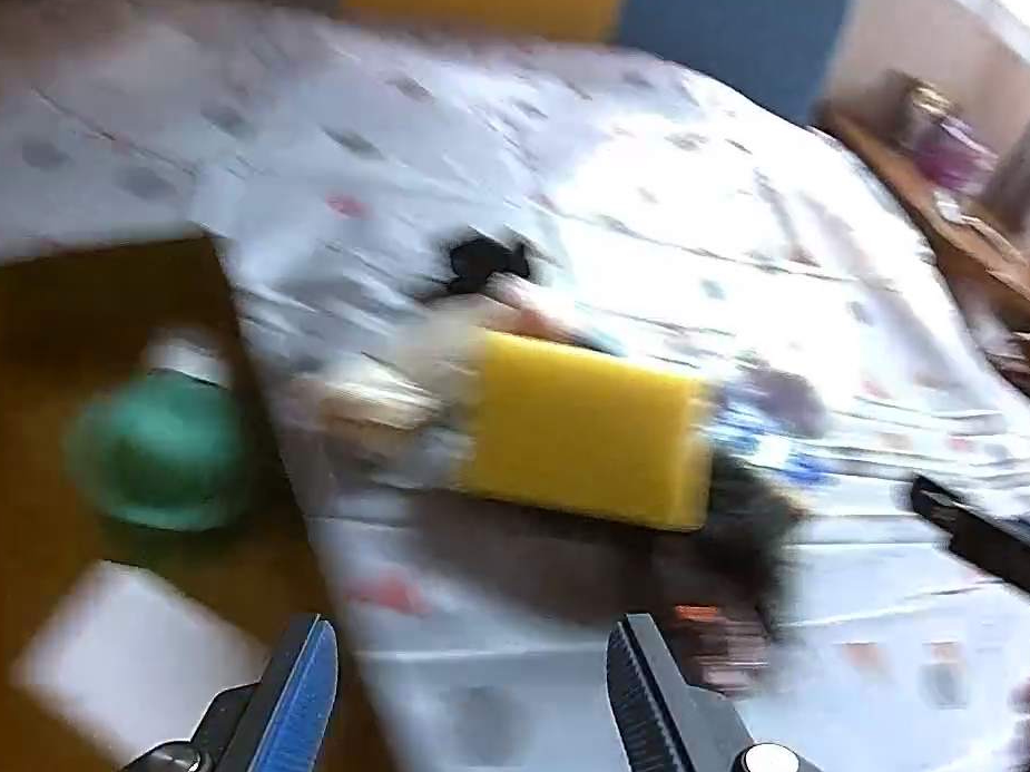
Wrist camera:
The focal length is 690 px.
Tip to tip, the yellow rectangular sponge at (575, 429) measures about 10 centimetres.
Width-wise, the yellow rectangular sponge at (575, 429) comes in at 7 centimetres.
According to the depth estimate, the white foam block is 20 centimetres from the camera.
